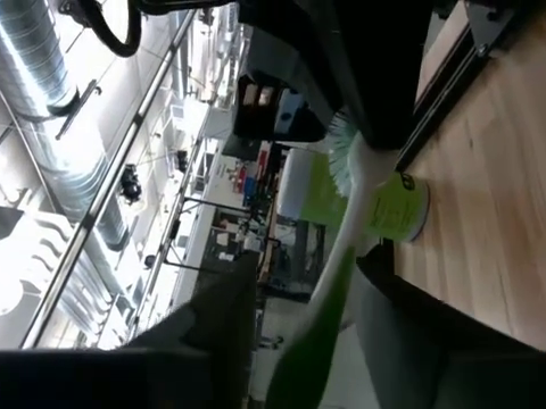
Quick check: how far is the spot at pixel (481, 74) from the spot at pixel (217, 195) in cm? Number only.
392
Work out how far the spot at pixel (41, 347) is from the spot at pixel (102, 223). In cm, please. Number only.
139
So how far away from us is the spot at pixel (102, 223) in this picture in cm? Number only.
354
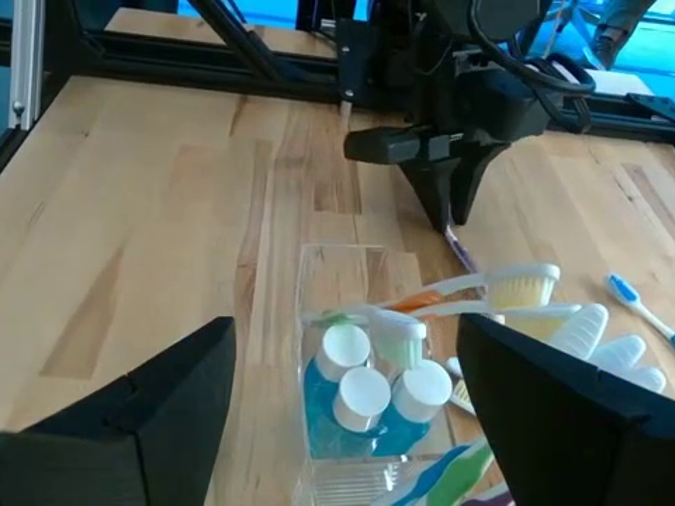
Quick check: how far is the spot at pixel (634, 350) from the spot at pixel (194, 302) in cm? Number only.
26
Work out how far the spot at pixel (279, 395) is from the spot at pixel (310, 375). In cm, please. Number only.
8
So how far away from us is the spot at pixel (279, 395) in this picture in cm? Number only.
29
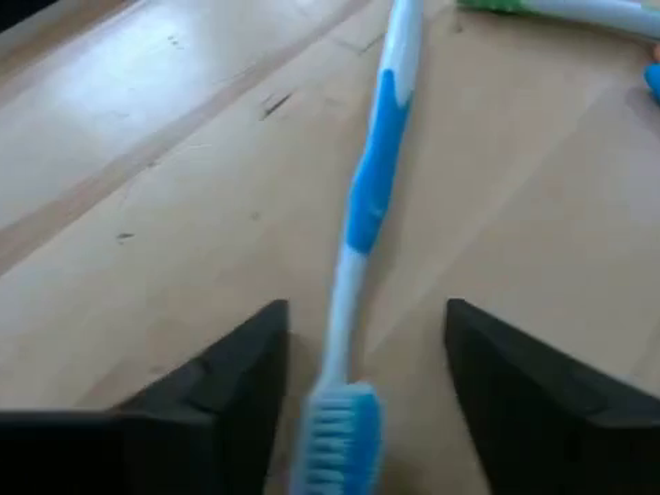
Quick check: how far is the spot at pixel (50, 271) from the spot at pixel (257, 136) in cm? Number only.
4
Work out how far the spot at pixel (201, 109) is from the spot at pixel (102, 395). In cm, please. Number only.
6
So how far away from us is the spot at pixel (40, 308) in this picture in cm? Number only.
7
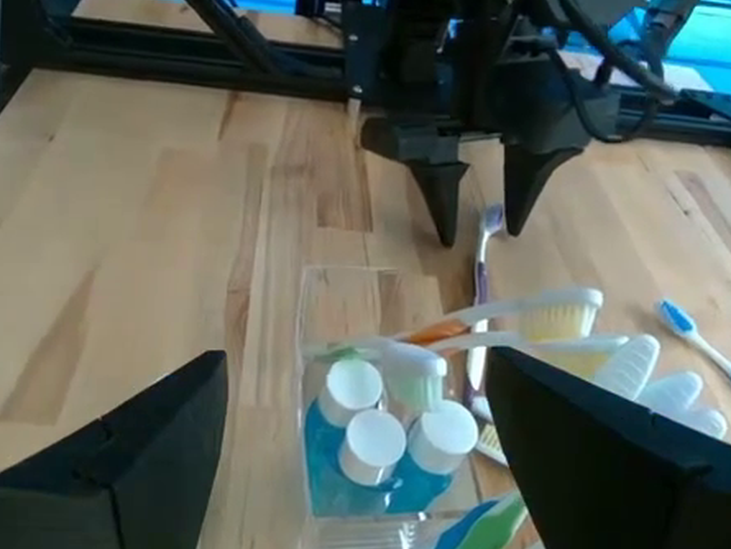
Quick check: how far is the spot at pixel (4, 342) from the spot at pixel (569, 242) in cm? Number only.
41
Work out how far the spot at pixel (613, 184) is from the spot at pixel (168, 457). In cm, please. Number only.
52
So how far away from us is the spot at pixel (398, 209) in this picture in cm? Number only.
43
